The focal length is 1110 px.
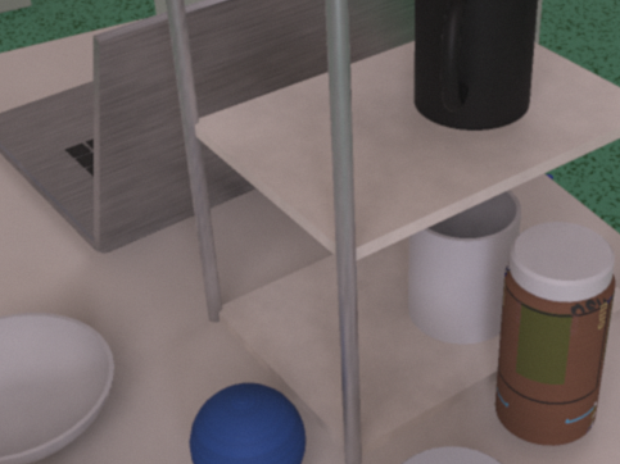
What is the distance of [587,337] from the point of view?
611mm

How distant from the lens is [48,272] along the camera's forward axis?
0.83 m

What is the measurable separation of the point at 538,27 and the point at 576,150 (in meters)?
0.74

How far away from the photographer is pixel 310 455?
2.210 ft

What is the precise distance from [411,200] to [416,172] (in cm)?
2.8

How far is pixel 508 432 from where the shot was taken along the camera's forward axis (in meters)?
0.68

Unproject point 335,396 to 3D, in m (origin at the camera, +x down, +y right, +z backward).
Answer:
(0.104, 0.016, -0.701)

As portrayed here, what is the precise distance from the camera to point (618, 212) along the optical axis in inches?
92.96

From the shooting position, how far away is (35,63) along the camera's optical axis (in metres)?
1.10

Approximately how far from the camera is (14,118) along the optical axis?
98.9cm

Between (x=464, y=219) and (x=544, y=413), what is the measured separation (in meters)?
0.16

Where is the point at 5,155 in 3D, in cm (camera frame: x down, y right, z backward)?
(-6.5, -25.6, -95.1)

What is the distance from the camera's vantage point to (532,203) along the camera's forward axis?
871mm

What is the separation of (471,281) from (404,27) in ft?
0.82

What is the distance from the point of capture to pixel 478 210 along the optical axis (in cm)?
74.9

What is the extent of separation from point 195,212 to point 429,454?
25.3cm

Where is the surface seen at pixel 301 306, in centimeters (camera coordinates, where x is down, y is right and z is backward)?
(5.2, -0.6, -77.2)
